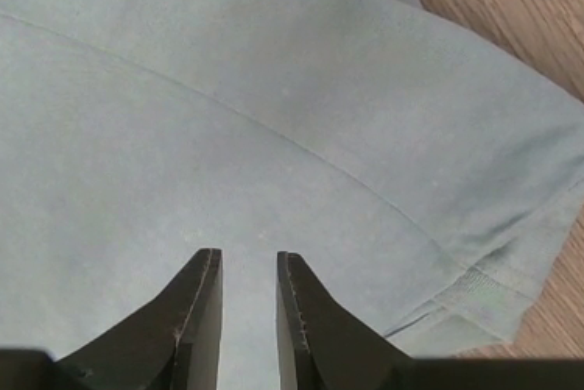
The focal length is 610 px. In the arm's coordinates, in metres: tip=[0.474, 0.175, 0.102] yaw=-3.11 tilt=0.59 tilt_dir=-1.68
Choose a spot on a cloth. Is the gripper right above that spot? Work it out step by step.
Cloth: at (80, 49)
Where the gripper would land: (230, 174)
Error right in the picture ≈ -0.051 m
Error up in the picture ≈ 0.046 m
Picture right, in the arm's axes = (cos(yaw), sin(yaw)) = (cos(-3.11), sin(-3.11)) = (-1.000, -0.032)
Picture up, in the arm's axes = (-sin(yaw), cos(yaw)) = (0.032, -1.000)
Move = error right * picture right + error up * picture up = -0.051 * (-1.000, -0.032) + 0.046 * (0.032, -1.000) = (0.052, -0.044) m
Goal = tip + move = (0.474, 0.175) + (0.052, -0.044) = (0.526, 0.131) m
Distance to move = sqrt(0.052^2 + (-0.044)^2) = 0.068 m
Lined up (within 0.02 m)? 0.068 >= 0.02, so no
